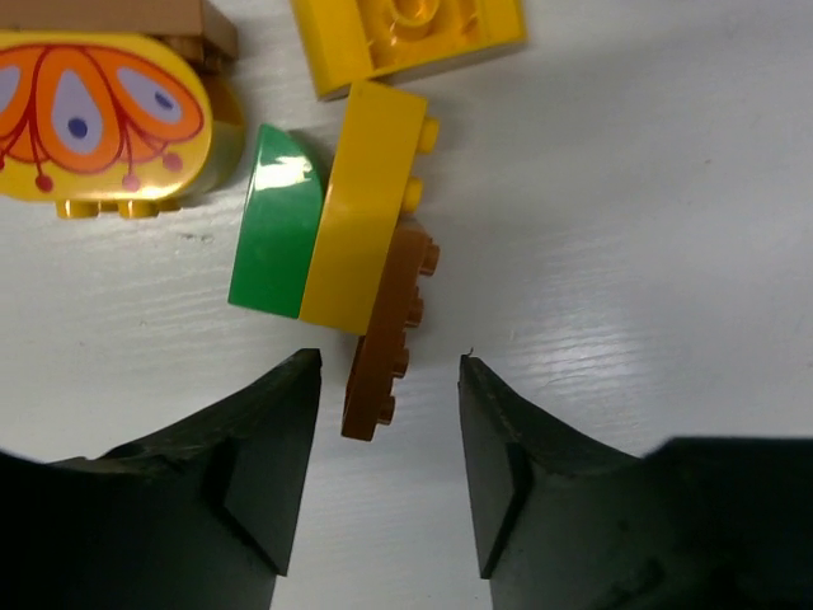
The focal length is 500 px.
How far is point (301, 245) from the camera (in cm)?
12.8
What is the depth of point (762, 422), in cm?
18.9
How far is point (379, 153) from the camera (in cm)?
12.3
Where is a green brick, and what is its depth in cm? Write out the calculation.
Position in the image: (286, 191)
Edges: (264, 311), (295, 142)
Size in the image = √((295 - 264)² + (311 - 142)²) = 172 px
True size ≈ 4.4 cm
Distance from the camera = focal length · true size / size in the image = 500 · 4.4 / 172 = 12.8 cm
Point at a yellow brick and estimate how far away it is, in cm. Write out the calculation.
Position in the image: (388, 127)
Edges: (343, 329), (398, 92)
Size in the image = √((398 - 343)² + (329 - 92)²) = 243 px
True size ≈ 6.2 cm
Distance from the camera = focal length · true size / size in the image = 500 · 6.2 / 243 = 12.8 cm
